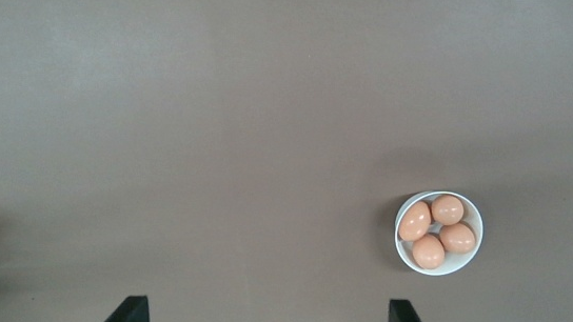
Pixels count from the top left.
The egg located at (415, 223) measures 4 centimeters across.
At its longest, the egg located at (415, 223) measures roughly 6 centimeters.
